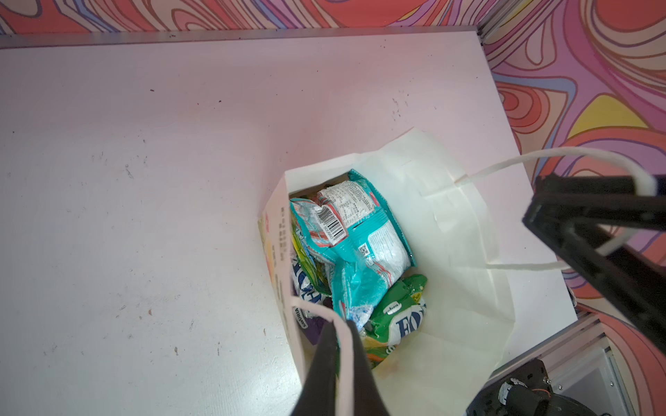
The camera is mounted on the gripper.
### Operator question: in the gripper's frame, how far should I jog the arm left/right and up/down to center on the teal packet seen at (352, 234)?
right 2.1 cm, down 5.5 cm

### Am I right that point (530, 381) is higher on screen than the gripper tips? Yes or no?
no

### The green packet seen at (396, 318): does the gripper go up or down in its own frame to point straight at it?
down

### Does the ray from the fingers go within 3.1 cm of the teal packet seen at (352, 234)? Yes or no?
no

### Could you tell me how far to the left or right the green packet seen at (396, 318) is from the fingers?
right 7.3 cm

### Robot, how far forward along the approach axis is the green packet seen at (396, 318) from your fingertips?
12.4 cm

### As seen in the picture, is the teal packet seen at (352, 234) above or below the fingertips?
above

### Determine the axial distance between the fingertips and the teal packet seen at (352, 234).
15.2 cm

